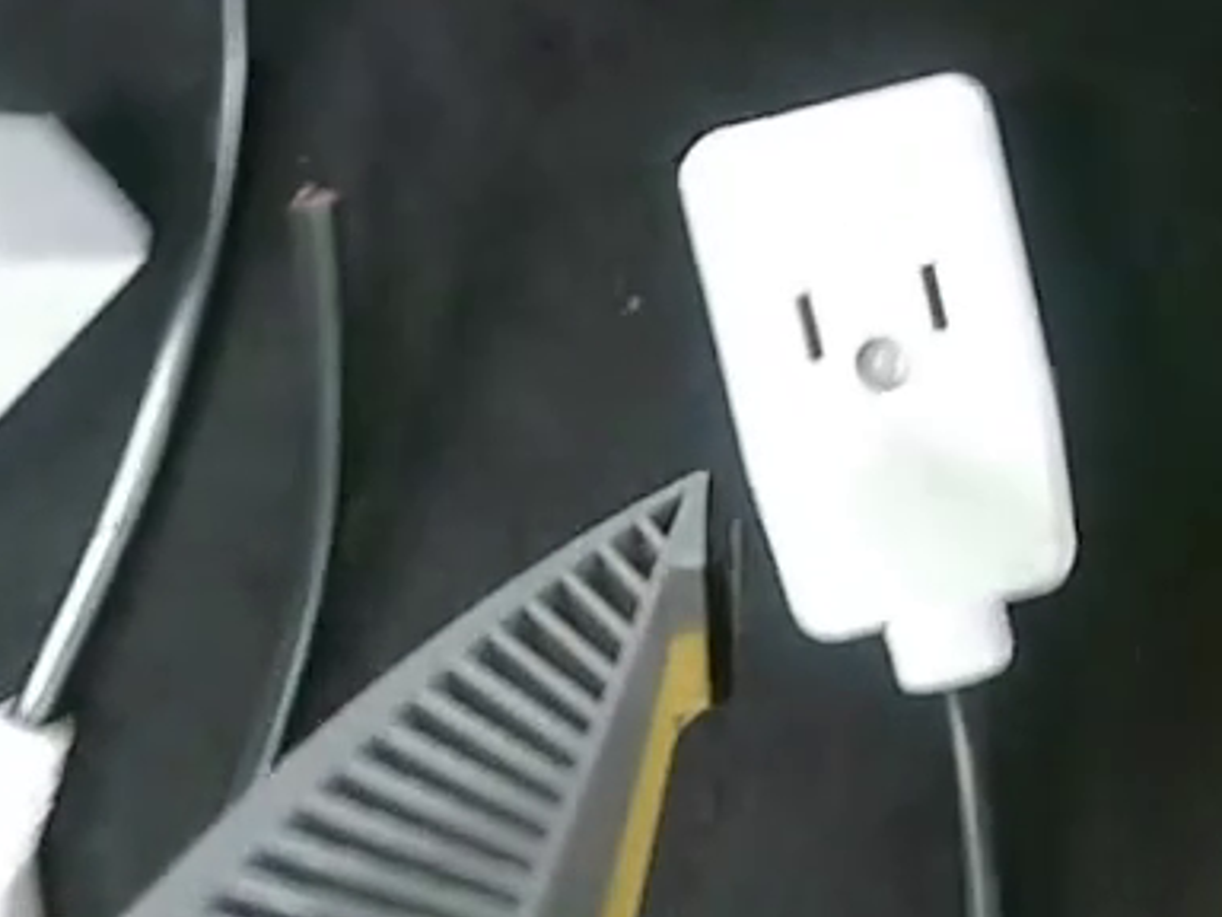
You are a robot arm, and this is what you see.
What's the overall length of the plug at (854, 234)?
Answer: 5.7 cm
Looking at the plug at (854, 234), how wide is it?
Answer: 3.0 cm
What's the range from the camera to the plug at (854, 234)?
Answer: 13.5 cm
